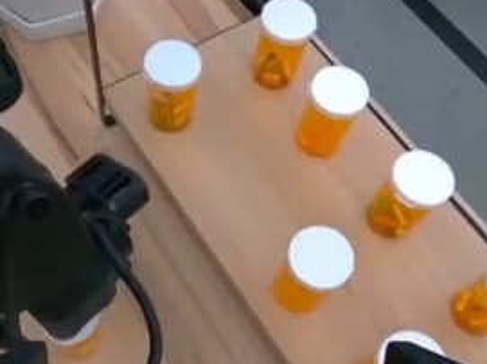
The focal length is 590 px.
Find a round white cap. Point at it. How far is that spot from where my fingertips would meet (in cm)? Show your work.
Where the fingertips would meet: at (224, 363), depth ≈ 10.9 cm
Round white cap: at (169, 56), depth ≈ 45.4 cm
Forward = object depth - fingertip depth = 45.4 - 10.9 = 34.5 cm
Right of the fingertips ≈ -0.8 cm
Down from the fingertips ≈ -17.9 cm
Total distance = √(forward² + right² + down²) = √(34.5² + (-0.8)² + (-17.9)²) = 38.9 cm
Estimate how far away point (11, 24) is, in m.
0.591
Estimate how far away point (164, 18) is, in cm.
61.1
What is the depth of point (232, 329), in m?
0.490
